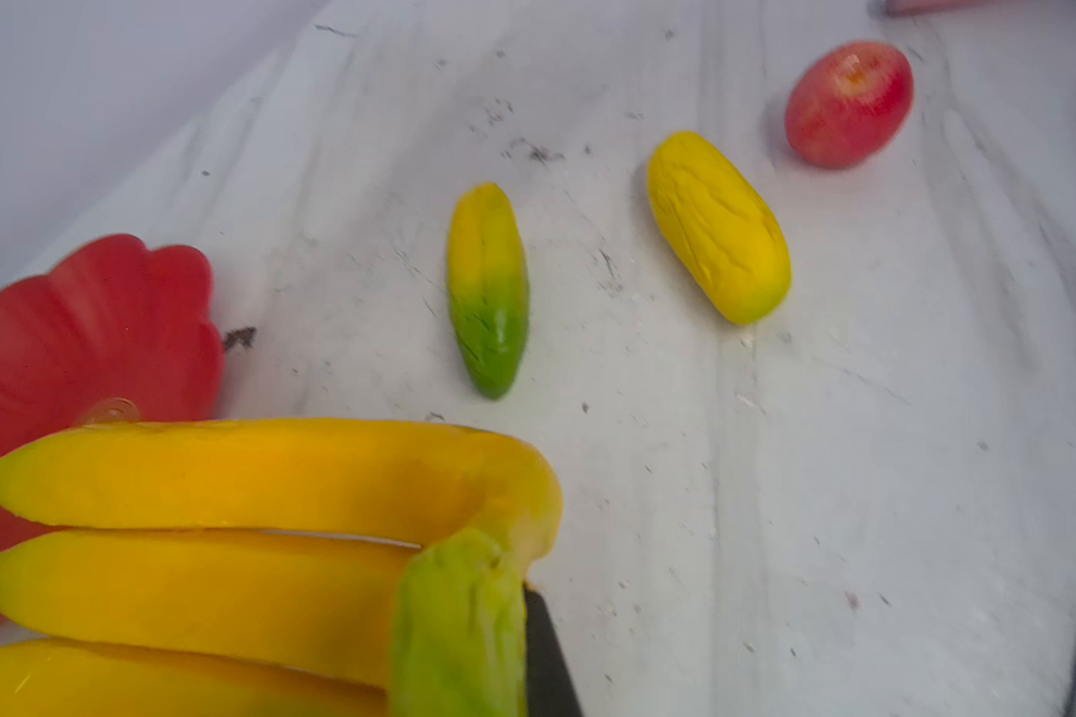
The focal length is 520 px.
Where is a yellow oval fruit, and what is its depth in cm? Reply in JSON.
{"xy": [714, 216], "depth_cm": 26.9}
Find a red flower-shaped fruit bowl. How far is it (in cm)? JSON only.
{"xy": [97, 341], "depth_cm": 38.2}
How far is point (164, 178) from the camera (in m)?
0.497
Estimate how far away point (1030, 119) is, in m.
0.304
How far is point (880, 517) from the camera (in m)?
0.221
